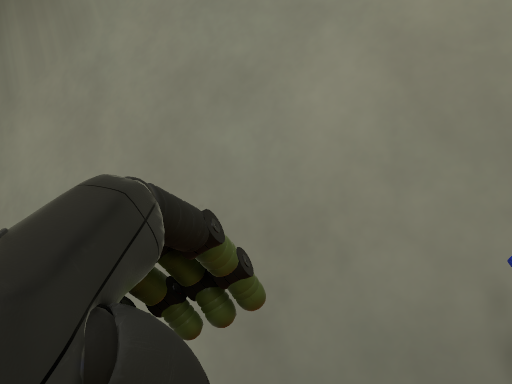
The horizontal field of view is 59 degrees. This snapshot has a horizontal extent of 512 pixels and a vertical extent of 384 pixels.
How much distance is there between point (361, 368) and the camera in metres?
0.645

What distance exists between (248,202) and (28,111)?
29.97 inches

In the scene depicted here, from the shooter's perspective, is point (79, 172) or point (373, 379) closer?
point (373, 379)

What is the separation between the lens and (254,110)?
2.876ft

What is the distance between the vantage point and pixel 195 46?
1.007 m

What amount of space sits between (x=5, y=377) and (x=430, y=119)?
733mm

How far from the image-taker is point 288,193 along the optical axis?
786 mm

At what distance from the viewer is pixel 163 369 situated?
0.313 feet

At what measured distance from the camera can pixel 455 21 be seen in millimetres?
748

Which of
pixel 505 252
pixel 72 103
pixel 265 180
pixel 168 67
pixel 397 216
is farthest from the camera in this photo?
pixel 72 103

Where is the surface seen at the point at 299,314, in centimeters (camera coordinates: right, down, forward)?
(6.9, 19.4, 71.0)

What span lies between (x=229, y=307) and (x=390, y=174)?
56.6 cm

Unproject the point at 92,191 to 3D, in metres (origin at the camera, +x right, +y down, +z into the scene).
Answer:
(-0.045, 0.000, 0.122)

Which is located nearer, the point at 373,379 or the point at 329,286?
the point at 373,379

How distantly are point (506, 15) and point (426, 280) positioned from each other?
1.446 ft

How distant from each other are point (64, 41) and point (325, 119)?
84.3 centimetres

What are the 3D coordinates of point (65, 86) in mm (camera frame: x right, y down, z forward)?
(-500, -277, 1177)

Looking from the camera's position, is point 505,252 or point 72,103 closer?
point 505,252

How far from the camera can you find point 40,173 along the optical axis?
111.0 centimetres

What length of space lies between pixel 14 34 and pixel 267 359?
4.130 feet

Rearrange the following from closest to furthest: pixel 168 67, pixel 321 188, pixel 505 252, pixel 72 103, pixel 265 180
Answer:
pixel 505 252 → pixel 321 188 → pixel 265 180 → pixel 168 67 → pixel 72 103

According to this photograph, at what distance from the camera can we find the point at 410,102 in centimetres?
73.9

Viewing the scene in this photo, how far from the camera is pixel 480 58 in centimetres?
71.0
